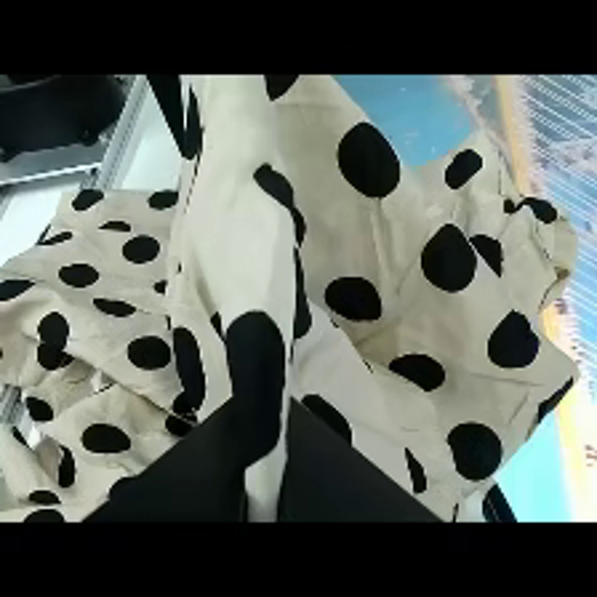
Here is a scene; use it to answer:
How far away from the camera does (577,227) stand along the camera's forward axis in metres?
0.41

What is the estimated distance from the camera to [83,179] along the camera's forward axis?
0.63 meters

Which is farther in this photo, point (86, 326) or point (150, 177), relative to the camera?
point (150, 177)

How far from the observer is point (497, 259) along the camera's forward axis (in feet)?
1.16

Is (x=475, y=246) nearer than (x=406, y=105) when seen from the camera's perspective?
Yes

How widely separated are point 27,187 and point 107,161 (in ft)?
0.35

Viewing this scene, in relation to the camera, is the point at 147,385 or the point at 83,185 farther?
the point at 83,185

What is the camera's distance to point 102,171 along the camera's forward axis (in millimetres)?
609

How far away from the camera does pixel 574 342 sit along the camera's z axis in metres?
0.36

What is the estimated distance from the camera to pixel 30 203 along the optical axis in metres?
0.64

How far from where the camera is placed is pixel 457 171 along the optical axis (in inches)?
15.78

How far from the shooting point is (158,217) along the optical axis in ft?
1.77

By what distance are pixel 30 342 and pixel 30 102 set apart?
32.6cm

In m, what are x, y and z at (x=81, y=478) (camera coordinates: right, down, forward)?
(-0.114, 0.094, 0.392)

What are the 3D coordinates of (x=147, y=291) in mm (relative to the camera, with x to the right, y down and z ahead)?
(-85, -30, 471)

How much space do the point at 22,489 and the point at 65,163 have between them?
0.39 m

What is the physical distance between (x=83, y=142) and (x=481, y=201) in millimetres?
456

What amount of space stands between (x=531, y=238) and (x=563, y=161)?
12.8 centimetres

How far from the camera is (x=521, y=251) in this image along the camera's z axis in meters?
0.35

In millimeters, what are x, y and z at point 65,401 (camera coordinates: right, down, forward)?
(-140, 51, 442)

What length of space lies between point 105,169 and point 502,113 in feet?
1.21
